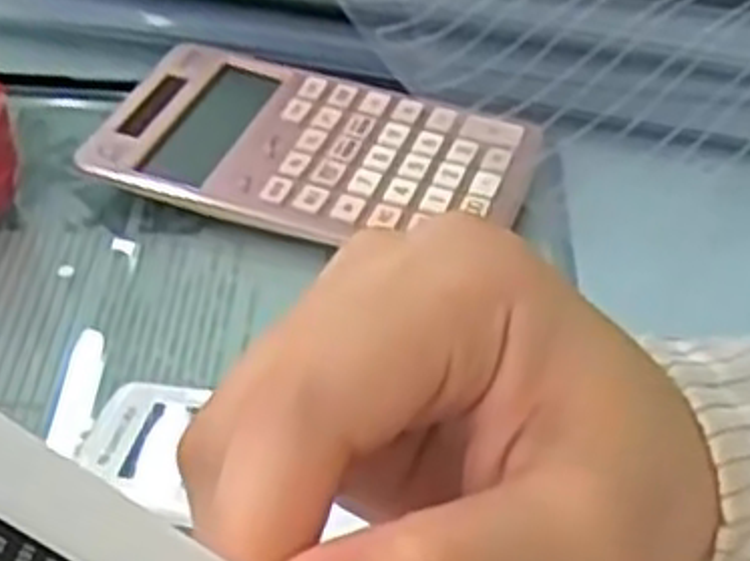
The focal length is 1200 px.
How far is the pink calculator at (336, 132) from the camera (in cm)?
51.1
